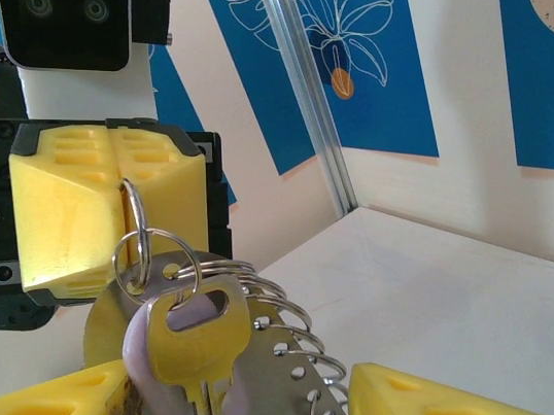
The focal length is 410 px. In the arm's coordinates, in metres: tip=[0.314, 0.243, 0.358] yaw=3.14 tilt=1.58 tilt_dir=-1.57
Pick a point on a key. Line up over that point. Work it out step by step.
Key: pixel (197, 334)
Going straight down, the gripper lands at: (246, 380)
Gap right in the image: about -0.004 m
Gap up in the image: about 0.000 m
Image right, in the arm's axes = (cos(yaw), sin(yaw)) = (cos(3.14), sin(3.14)) = (-1.000, 0.002)
Image up, in the arm's axes = (-sin(yaw), cos(yaw)) = (-0.002, -1.000)
Move = gap right * image right + gap up * image up = -0.004 * (-1.000, 0.002) + 0.000 * (-0.002, -1.000) = (0.004, 0.000) m
New position = tip + move = (0.314, 0.243) + (0.004, 0.000) = (0.318, 0.243) m
Length of the move = sqrt(0.004^2 + 0.000^2) = 0.004 m
Already lined up (within 0.02 m)? 0.004 < 0.02, so yes
